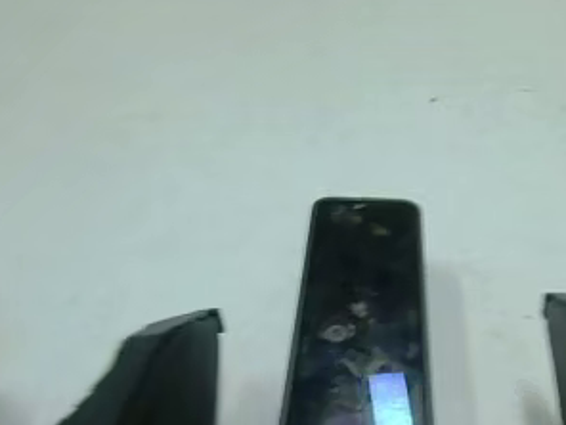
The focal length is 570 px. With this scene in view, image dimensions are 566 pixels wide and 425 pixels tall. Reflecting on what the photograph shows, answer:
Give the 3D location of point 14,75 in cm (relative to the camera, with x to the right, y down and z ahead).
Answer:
(-10.3, -5.0, 25.9)

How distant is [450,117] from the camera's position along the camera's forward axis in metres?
0.215

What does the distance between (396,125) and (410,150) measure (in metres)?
0.017

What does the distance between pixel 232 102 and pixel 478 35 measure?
0.123 metres

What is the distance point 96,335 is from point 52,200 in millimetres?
61

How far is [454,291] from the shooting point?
0.467 feet

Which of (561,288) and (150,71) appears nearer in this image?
(561,288)

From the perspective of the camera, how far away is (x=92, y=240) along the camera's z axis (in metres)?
0.171

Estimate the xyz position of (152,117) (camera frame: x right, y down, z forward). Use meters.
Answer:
(-0.045, -0.032, 0.226)

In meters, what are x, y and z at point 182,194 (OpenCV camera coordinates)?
(-0.030, -0.005, 0.187)

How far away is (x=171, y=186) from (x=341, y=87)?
0.086 metres

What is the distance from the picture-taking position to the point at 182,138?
21.3 cm

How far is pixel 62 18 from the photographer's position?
1.008 feet

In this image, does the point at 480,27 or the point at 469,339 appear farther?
the point at 480,27

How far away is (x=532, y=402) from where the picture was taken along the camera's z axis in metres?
0.112

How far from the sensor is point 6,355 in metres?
0.139

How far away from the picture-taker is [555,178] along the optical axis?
18.0 centimetres

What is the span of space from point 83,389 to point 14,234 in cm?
6.5

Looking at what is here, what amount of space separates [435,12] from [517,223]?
0.167m

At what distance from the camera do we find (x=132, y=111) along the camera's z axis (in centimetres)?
23.0
